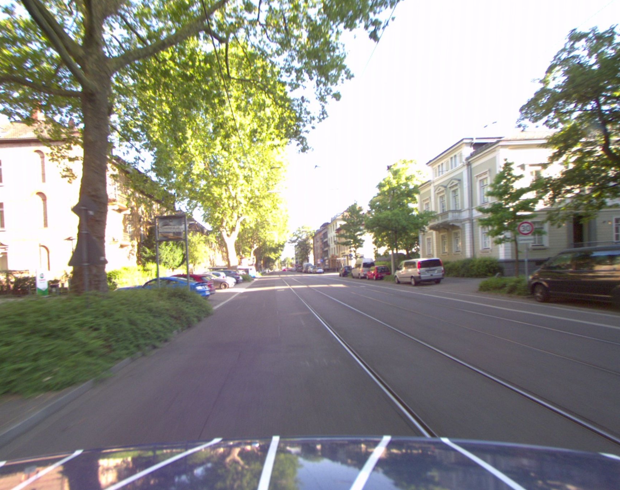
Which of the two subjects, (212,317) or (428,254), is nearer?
(212,317)

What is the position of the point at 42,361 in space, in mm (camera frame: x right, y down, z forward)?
(-3715, 1601, 4081)

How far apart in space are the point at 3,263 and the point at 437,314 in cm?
3408

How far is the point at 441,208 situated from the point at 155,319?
31868 mm

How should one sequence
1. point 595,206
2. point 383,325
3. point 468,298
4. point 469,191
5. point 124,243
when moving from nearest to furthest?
1. point 383,325
2. point 468,298
3. point 595,206
4. point 469,191
5. point 124,243

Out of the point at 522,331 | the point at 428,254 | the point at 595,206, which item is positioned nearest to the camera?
the point at 522,331

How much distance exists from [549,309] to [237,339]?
1087cm

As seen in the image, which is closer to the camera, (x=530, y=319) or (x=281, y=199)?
(x=530, y=319)

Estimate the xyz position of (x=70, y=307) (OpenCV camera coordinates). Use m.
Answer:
(-4.99, 1.29, 6.26)

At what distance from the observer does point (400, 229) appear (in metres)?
30.5

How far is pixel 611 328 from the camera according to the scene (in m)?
8.47

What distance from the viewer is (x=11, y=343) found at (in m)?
4.33

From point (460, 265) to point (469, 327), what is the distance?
20.7 meters

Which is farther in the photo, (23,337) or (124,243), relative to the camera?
(124,243)

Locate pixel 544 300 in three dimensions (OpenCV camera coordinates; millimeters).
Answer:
(8527, 2099, 12881)

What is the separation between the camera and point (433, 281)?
2337 centimetres

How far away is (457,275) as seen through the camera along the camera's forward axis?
28375 mm

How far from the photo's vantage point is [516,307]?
12655 mm

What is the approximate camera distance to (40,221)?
83.8 feet

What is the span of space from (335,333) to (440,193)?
29.5m

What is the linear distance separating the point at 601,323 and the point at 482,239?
19957 millimetres

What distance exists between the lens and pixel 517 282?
15.4m

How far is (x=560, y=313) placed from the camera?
37.2 feet
